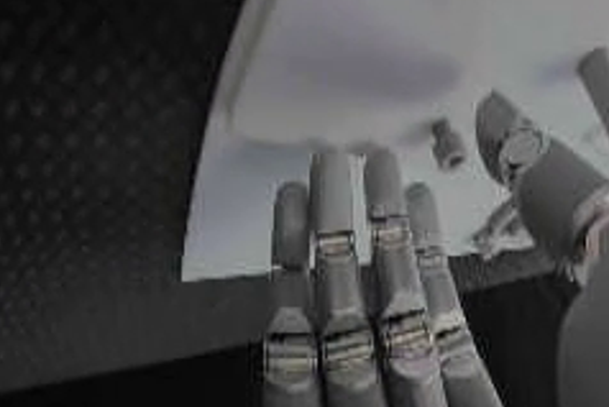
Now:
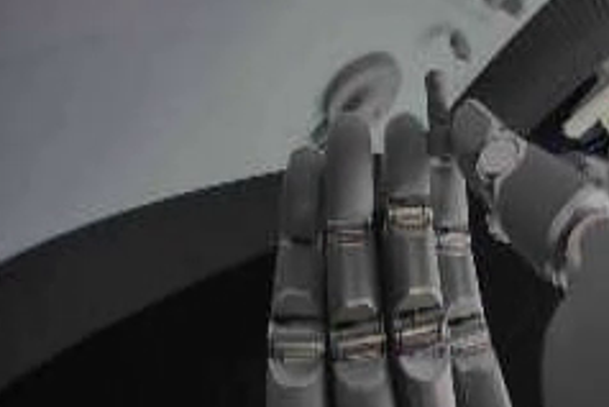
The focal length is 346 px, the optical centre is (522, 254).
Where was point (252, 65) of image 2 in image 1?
[460, 184]
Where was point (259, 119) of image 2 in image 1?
[442, 221]
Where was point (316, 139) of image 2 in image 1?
[472, 240]
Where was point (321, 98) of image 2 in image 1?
[489, 212]
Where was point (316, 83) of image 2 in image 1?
[491, 201]
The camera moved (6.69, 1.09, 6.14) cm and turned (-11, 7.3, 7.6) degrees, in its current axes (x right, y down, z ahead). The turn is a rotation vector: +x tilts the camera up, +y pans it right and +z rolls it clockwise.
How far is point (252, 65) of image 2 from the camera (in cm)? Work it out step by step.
Match in image 1: (460, 184)
Lens distortion: too large to triangulate
Estimated depth ~ 13.6 cm
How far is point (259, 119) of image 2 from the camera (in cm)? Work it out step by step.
Match in image 1: (442, 221)
Lens distortion: too large to triangulate
Estimated depth ~ 16.9 cm
